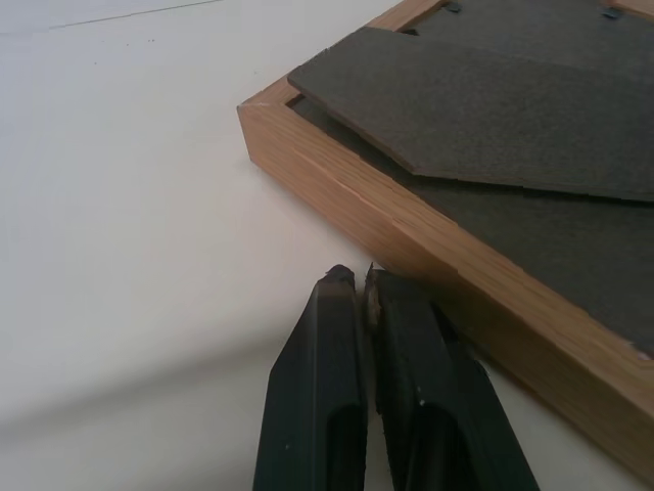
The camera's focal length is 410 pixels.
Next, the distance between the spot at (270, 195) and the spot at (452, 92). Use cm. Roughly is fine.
A string stretched from the spot at (270, 195) to the spot at (452, 92) would measure 6 centimeters.
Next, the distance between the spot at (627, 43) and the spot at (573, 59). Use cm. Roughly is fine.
A string stretched from the spot at (627, 43) to the spot at (573, 59) would measure 2 centimeters.
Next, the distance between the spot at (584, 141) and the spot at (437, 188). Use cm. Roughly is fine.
A string stretched from the spot at (584, 141) to the spot at (437, 188) would measure 4 centimeters.
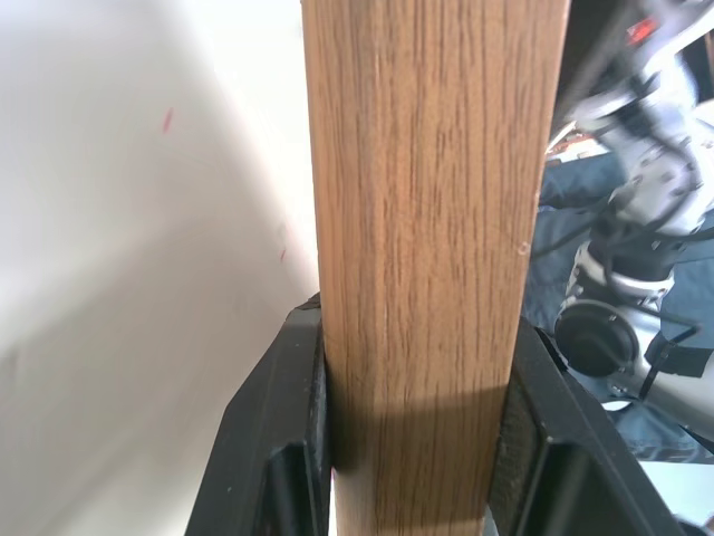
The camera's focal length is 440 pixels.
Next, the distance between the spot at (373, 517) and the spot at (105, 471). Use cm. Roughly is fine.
A string stretched from the spot at (373, 517) to the spot at (105, 471) would measure 7 centimeters.
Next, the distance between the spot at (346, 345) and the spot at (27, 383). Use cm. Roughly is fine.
A string stretched from the spot at (346, 345) to the spot at (27, 383) would measure 8 centimeters.
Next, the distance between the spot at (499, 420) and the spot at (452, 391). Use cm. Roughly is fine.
A string stretched from the spot at (499, 420) to the spot at (452, 391) would measure 1 centimeter.
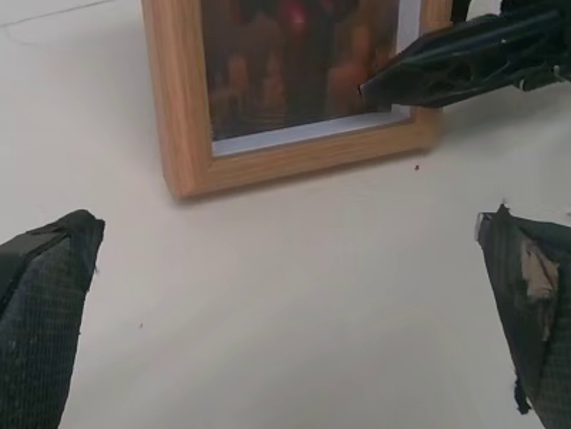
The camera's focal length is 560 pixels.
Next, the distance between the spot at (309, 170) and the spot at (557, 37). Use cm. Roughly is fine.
A string stretched from the spot at (309, 170) to the spot at (557, 37) would measure 11 centimeters.
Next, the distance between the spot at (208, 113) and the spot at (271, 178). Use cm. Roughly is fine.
A string stretched from the spot at (208, 113) to the spot at (271, 178) would measure 4 centimeters.
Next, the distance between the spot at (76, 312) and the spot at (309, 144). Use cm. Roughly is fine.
A string stretched from the spot at (76, 312) to the spot at (309, 144) would measure 15 centimeters.
